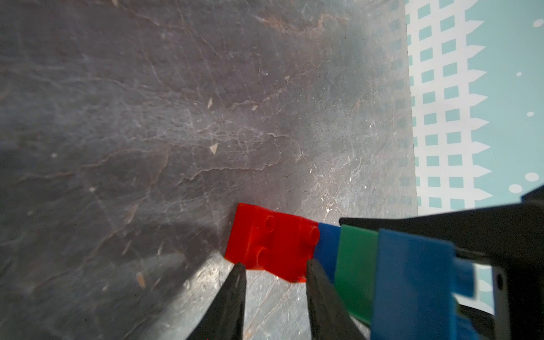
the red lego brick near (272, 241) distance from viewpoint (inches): 4.4
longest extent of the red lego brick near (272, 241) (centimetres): 5.0
